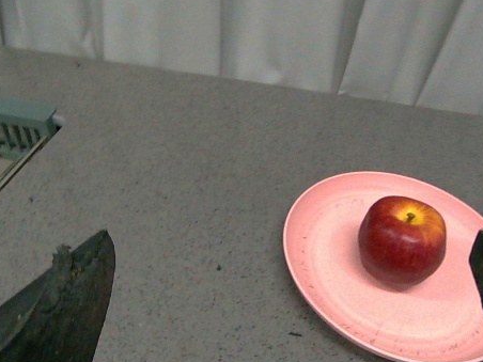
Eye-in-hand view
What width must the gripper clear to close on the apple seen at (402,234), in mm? 72 millimeters
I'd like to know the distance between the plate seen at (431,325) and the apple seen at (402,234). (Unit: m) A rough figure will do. 0.09 meters
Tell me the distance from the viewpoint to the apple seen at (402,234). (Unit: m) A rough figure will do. 0.36 meters
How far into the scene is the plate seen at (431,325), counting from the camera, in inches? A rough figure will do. 15 inches
